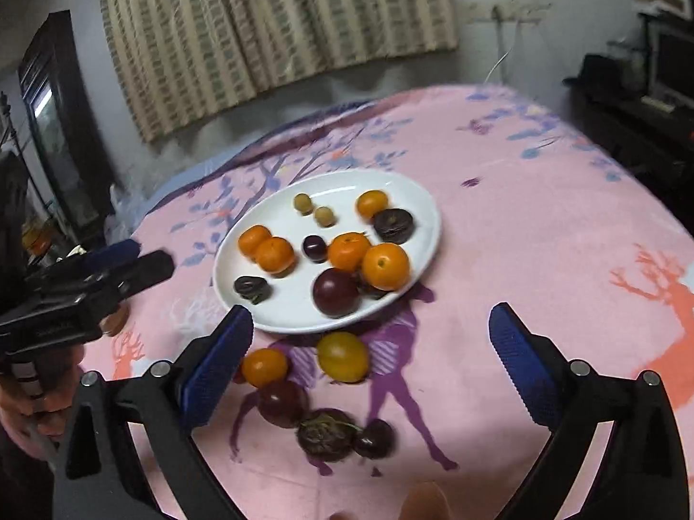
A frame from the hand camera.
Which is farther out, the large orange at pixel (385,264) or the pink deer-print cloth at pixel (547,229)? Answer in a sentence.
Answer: Between the pink deer-print cloth at pixel (547,229) and the large orange at pixel (385,264), the one that lies farther from the camera is the pink deer-print cloth.
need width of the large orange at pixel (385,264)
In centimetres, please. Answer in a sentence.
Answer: A grasp on the large orange at pixel (385,264) requires a jaw opening of about 3.7 centimetres.
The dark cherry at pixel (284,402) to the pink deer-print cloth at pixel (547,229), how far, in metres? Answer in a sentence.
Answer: Measured in 3D, the distance from the dark cherry at pixel (284,402) to the pink deer-print cloth at pixel (547,229) is 0.289 metres.
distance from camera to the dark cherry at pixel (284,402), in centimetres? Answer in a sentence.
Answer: The dark cherry at pixel (284,402) appears at a camera distance of 17.4 centimetres.
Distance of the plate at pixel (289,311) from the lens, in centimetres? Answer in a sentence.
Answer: The plate at pixel (289,311) sits 26.5 centimetres from the camera.
